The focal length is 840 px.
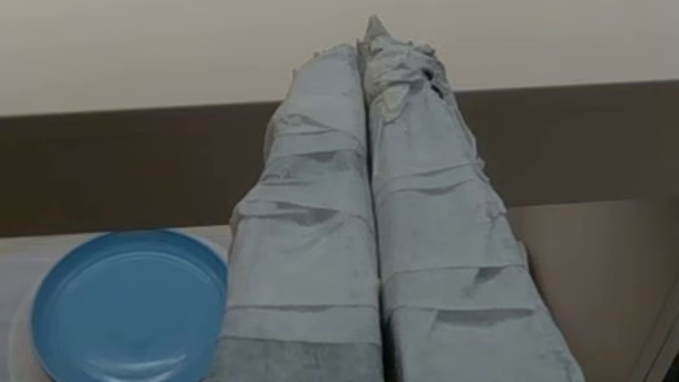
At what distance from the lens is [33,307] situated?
76.6 cm

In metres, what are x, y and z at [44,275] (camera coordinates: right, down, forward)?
(-0.291, 0.082, 0.815)

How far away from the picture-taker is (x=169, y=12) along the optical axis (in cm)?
44.7

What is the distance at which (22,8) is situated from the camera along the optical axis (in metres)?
0.444

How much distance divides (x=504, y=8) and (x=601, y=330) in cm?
33.8

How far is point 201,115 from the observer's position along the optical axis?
1.310 feet

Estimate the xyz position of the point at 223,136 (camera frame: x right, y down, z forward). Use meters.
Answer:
(-0.058, -0.027, 0.409)

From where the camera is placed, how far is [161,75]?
410mm

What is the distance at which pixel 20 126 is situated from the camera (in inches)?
15.38

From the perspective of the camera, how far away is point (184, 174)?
1.398 ft

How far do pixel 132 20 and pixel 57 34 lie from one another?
0.040m

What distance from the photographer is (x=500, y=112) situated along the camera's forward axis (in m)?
0.422

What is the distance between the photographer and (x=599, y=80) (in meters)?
0.419

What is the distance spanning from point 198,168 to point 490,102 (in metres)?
0.150

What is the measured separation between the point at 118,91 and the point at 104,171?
0.044m

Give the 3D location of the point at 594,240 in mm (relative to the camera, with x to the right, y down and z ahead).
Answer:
(205, 39, 695)
